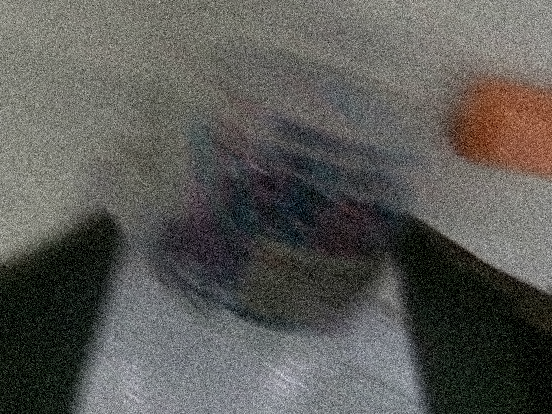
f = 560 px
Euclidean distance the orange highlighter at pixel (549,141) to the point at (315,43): 0.07 m
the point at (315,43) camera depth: 0.15 m
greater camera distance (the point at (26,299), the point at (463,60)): the point at (463,60)
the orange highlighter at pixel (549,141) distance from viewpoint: 0.14 m
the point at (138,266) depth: 0.17 m
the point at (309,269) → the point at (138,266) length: 0.07 m
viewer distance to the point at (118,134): 0.16 m
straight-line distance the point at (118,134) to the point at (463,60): 0.10 m
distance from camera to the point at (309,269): 0.11 m
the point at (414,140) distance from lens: 0.16 m
